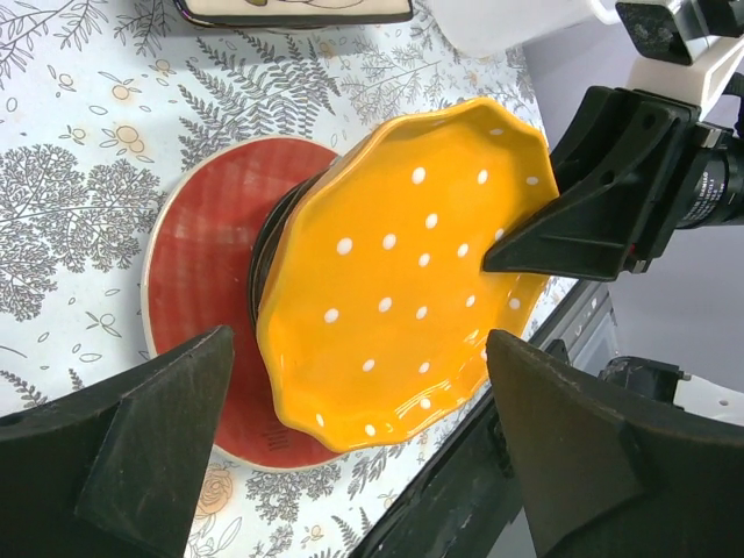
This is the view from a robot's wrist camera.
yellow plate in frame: yes
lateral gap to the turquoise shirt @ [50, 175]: not in view
